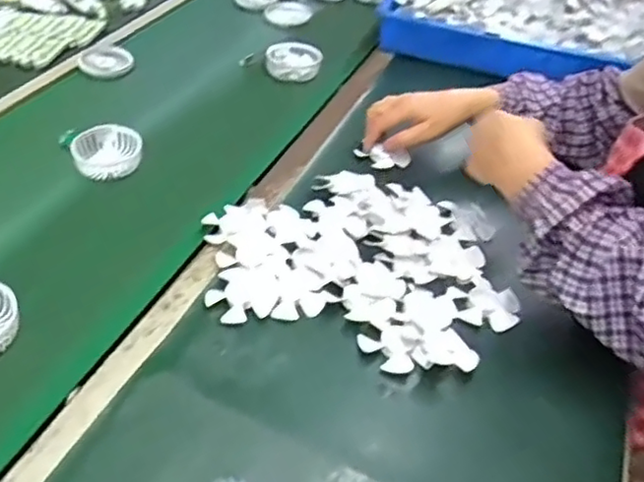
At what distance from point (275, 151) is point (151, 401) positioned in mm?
460

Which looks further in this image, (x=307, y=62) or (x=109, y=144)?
(x=307, y=62)

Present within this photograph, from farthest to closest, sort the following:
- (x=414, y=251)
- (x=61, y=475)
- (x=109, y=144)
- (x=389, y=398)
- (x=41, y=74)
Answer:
(x=41, y=74) > (x=109, y=144) > (x=414, y=251) > (x=389, y=398) > (x=61, y=475)

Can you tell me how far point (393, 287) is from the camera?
66.4 centimetres

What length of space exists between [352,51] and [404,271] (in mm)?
557

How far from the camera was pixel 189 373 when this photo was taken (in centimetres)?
54.7

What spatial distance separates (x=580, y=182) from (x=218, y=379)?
1.193 ft

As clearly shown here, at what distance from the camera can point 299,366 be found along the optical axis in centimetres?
58.3

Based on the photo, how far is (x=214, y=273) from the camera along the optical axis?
0.65 meters

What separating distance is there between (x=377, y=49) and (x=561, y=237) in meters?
0.61

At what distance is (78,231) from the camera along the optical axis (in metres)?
0.79

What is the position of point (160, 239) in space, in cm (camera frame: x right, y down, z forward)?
(-21.9, -0.2, 82.0)

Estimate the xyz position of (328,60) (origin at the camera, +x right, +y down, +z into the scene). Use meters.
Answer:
(0.007, -0.312, 1.091)

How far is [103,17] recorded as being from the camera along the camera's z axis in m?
1.10

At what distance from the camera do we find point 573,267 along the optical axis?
582mm

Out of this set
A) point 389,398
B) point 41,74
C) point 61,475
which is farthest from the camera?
point 41,74

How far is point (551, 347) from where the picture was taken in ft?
2.12

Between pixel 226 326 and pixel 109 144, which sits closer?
pixel 226 326

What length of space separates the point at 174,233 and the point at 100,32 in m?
0.47

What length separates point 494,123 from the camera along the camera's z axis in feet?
2.18

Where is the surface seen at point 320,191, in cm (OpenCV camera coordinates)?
(-0.4, -6.0, 76.0)

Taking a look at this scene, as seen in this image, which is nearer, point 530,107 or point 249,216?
point 249,216

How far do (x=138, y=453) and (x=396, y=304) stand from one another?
293 millimetres
